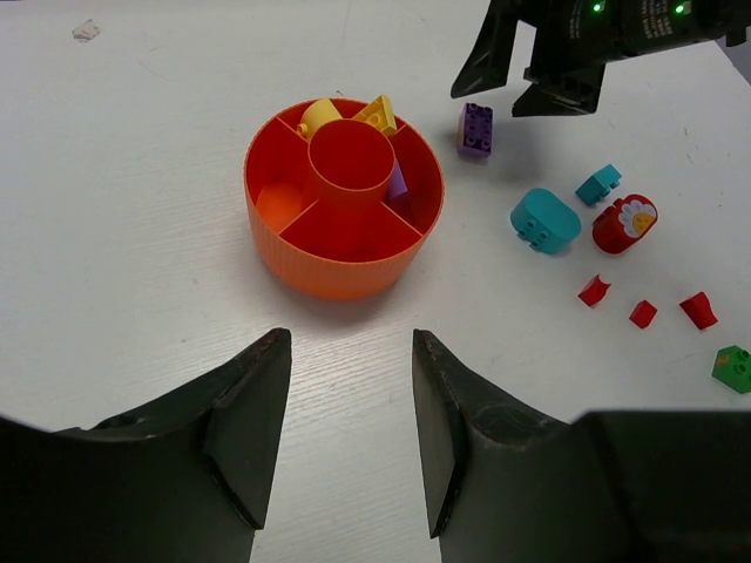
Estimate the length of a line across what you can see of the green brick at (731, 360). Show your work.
Physical span ≈ 3.9 cm
Edge pixels: (731, 346), (731, 387)
Span in the image = 387 - 346 = 41 px
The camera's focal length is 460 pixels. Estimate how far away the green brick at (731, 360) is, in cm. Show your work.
Depth = focal length × physical span / span in the image = 460 × 3.9 / 41 = 43.8 cm
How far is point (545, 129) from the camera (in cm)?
53.3
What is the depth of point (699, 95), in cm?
61.2
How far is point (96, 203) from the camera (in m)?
0.399
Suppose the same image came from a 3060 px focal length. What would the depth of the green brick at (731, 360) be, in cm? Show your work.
Depth = focal length × physical span / span in the image = 3060 × 3.9 / 41 = 291.1 cm
